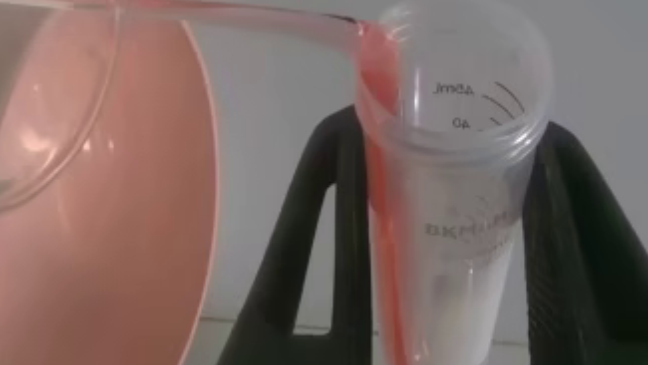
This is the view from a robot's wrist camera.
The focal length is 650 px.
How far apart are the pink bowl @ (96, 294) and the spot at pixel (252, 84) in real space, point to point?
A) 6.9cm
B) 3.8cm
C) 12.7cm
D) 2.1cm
C
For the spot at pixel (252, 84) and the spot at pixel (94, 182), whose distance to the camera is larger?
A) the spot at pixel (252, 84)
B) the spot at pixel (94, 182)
A
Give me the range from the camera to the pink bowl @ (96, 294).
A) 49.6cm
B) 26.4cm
B
